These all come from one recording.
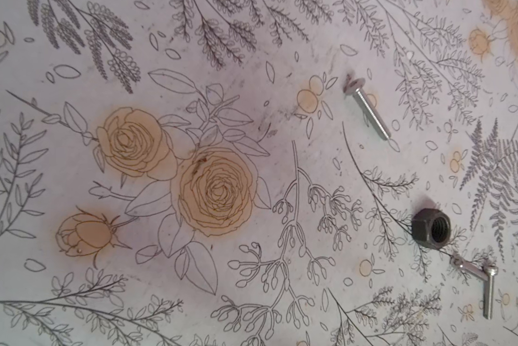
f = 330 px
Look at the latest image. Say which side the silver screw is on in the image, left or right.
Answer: right
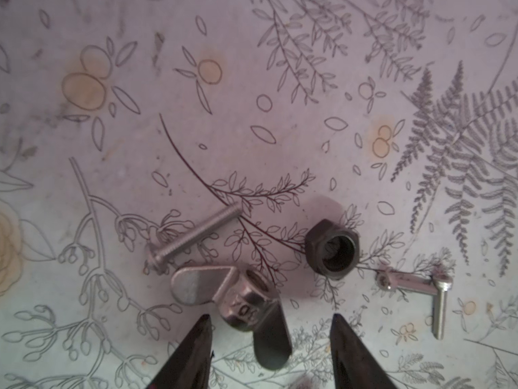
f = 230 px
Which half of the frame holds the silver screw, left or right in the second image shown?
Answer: left
